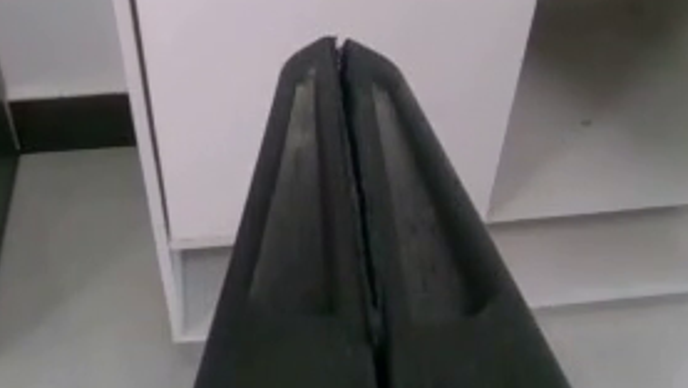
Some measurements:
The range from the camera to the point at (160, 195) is 597mm.
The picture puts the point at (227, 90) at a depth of 535mm.
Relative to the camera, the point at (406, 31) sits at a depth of 521mm.
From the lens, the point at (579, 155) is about 746mm away.
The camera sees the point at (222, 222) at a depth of 631mm.
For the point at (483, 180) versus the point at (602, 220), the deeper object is the point at (602, 220).
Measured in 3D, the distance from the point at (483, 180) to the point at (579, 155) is 155mm.
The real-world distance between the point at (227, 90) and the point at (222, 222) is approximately 132mm.
